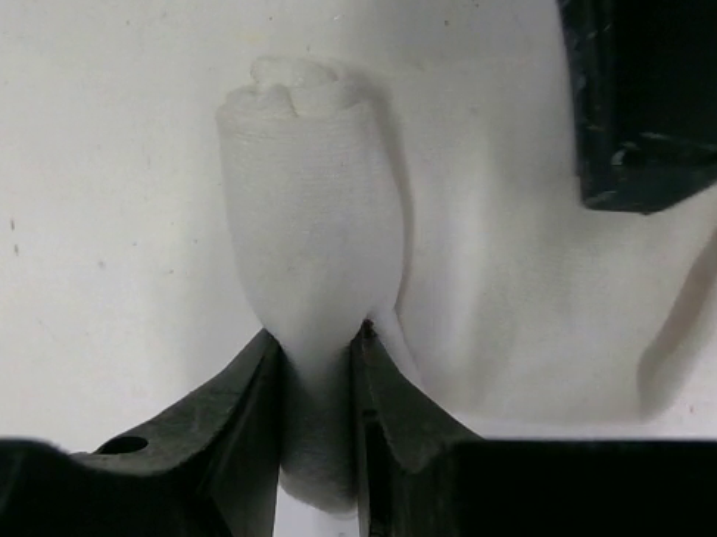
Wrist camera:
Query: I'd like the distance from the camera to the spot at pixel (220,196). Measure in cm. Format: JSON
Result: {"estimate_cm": 15.1}
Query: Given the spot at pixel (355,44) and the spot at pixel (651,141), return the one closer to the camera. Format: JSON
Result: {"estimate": "spot at pixel (651,141)"}
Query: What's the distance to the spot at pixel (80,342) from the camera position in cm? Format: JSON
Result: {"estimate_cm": 17.7}
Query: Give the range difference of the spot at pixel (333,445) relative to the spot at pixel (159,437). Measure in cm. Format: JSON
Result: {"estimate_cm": 5.9}
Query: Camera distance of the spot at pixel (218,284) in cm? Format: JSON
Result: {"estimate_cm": 16.2}
